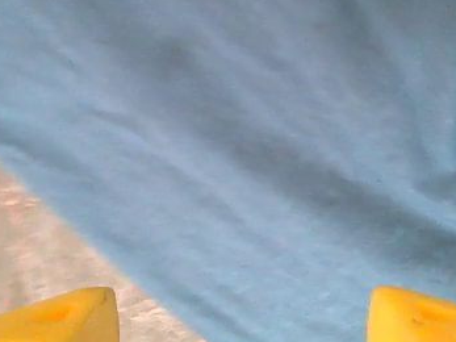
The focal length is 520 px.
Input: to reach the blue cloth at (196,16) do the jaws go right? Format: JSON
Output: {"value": false}
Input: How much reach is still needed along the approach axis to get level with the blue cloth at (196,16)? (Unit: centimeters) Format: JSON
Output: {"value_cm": 9.6}
